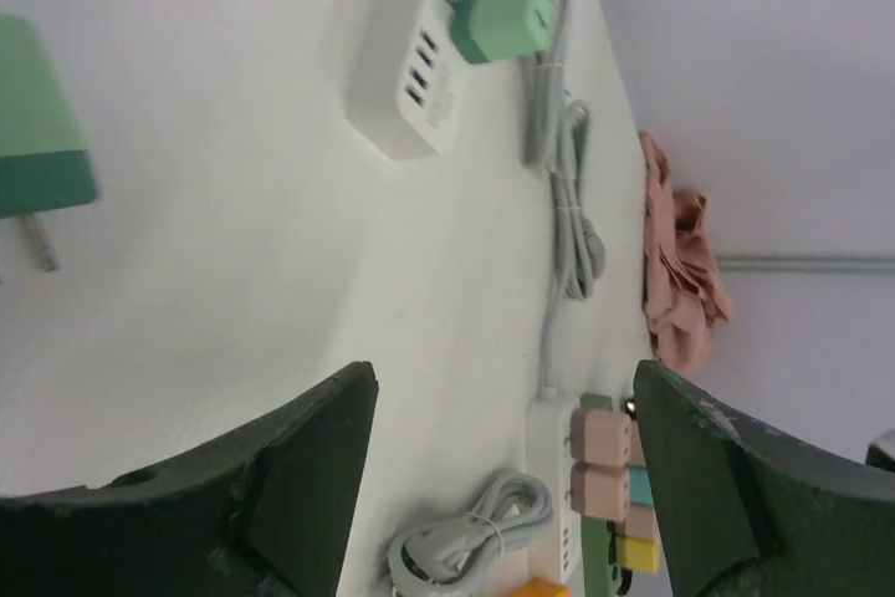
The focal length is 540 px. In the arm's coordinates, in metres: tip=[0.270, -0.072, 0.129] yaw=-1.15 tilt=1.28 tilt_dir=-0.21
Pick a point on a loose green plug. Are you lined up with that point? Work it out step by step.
Loose green plug: at (25, 149)
Where the gripper would land if lowered straight down: (225, 351)
Error right in the picture ≈ -0.072 m
Error up in the picture ≈ 0.054 m
Picture right, in the arm's axes = (cos(yaw), sin(yaw)) = (cos(-1.15), sin(-1.15)) = (0.408, -0.913)
Picture up, in the arm's axes = (-sin(yaw), cos(yaw)) = (0.913, 0.408)
Move = error right × picture right + error up × picture up = -0.072 × (0.408, -0.913) + 0.054 × (0.913, 0.408) = (0.020, 0.088) m
Goal = tip + move = (0.270, -0.072) + (0.020, 0.088) = (0.290, 0.016) m
Distance to move = √(0.020² + 0.088²) = 0.090 m
Lined up (within 0.02 m)? 0.090 ≥ 0.02, so no
